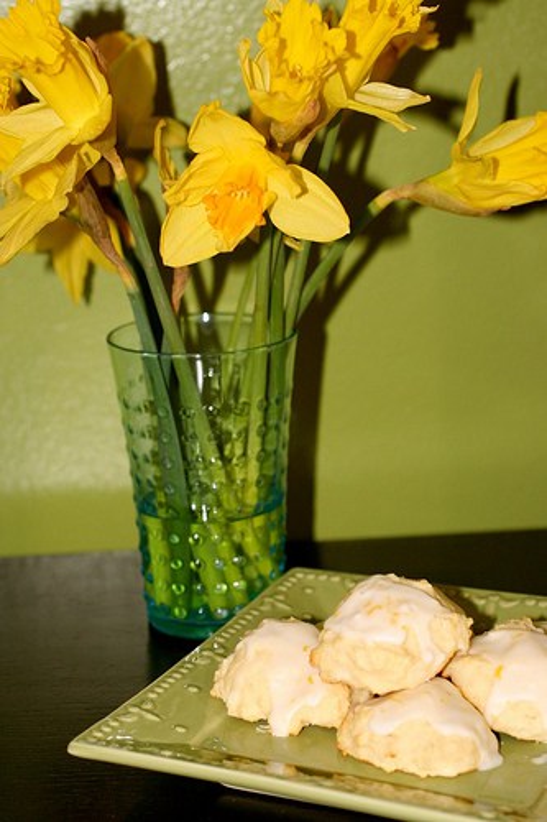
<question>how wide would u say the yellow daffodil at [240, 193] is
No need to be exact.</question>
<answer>7 cm</answer>
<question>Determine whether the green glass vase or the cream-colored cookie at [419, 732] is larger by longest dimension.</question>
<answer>the green glass vase</answer>
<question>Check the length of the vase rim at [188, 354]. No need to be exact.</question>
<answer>9 cm</answer>
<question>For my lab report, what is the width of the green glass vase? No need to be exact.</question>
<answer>7 cm</answer>
